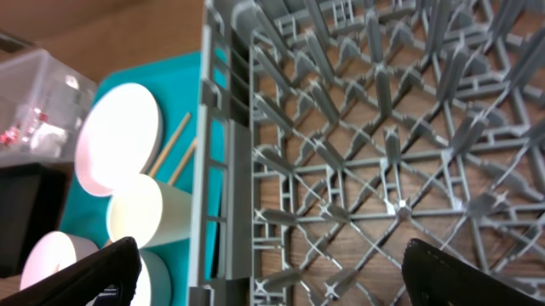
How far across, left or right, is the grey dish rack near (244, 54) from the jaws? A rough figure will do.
Left 4 centimeters

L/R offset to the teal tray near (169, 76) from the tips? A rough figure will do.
Left 17 centimeters

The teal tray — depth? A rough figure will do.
46 centimeters

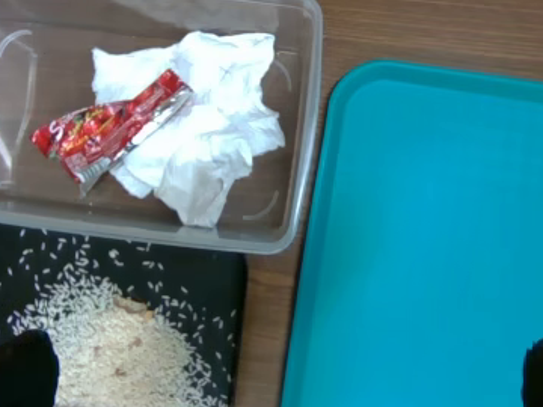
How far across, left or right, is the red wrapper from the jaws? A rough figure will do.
Left 17 centimeters

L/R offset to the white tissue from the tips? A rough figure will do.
Left 9 centimeters

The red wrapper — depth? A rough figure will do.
41 centimeters

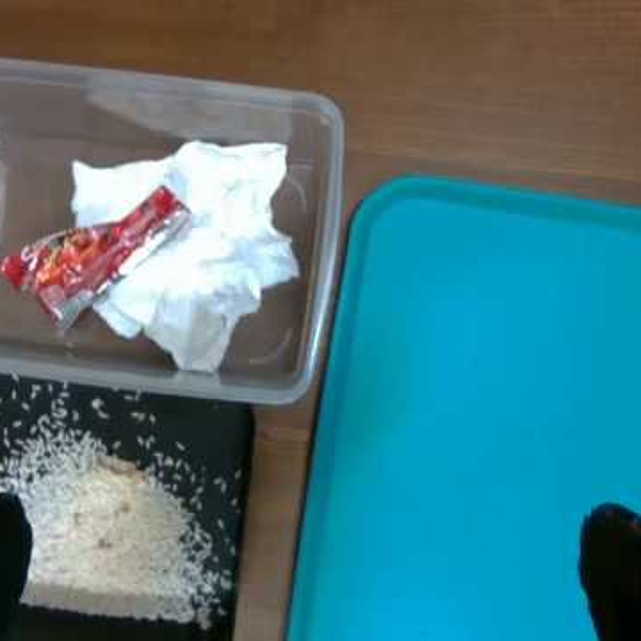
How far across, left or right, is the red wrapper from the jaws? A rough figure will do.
Left 17 centimeters

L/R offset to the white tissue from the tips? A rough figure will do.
Left 8 centimeters

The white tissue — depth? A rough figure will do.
41 centimeters

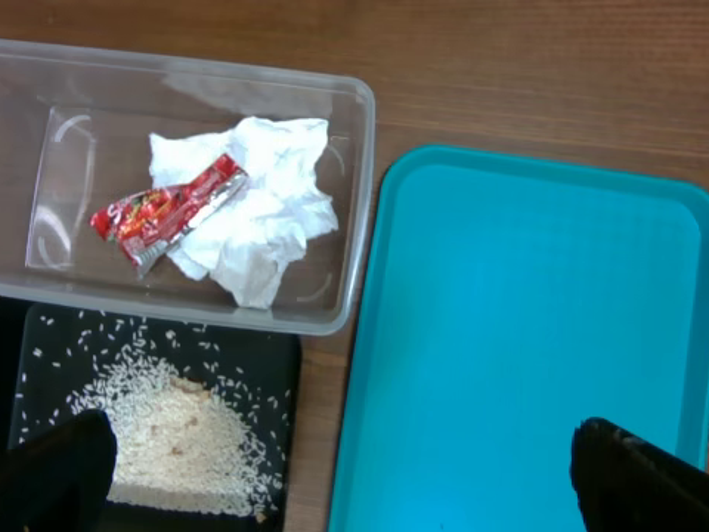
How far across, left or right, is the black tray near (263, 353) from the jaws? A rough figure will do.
Left 7 centimeters

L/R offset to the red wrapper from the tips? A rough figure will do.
Left 17 centimeters

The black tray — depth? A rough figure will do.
43 centimeters

